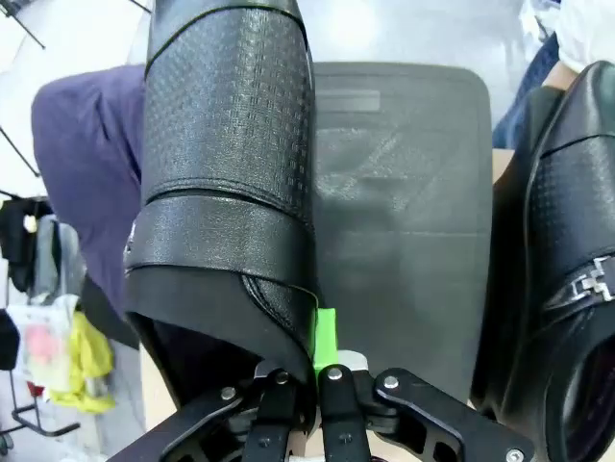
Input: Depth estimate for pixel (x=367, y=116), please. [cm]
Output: That's 20.7 cm.
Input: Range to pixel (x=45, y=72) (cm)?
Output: It's about 143.0 cm away.
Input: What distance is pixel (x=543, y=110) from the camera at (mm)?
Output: 187 mm, roughly.
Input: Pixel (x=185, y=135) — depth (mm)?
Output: 106 mm or so.
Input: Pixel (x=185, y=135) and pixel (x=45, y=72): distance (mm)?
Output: About 2176 mm apart.
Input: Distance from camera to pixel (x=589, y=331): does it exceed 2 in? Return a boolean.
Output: true
